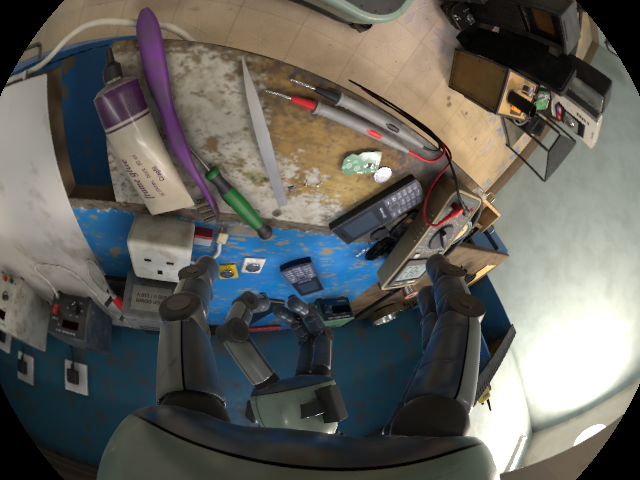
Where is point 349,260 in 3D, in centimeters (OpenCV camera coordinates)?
(4.7, 3.3, 33.4)

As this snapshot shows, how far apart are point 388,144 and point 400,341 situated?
0.834 meters

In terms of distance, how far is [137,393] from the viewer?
278mm

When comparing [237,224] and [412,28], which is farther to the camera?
[412,28]

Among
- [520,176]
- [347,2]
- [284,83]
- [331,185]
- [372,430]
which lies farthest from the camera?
[520,176]

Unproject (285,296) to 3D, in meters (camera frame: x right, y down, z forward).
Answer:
(-0.066, 0.108, 0.389)

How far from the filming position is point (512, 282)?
1378 millimetres

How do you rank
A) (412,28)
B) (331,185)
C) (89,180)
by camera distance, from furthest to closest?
(412,28), (89,180), (331,185)

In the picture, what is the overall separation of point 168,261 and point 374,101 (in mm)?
1019

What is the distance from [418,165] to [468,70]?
3.367 ft

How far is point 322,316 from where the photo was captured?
40.7 centimetres

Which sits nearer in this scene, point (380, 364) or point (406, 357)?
point (380, 364)

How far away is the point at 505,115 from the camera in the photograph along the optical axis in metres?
0.582

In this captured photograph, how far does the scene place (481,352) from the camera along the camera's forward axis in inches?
23.01

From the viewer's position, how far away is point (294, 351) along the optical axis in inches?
22.44

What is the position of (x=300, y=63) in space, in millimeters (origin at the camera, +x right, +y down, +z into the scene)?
(-76, -688, 620)

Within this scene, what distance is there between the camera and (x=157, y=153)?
10.4cm

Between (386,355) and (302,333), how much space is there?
0.637 m

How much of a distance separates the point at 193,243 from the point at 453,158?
160.8 cm

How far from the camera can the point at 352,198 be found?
22.1 centimetres

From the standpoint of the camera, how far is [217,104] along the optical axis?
0.110 m

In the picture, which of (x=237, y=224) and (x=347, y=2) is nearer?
(x=237, y=224)

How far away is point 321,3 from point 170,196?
0.661m
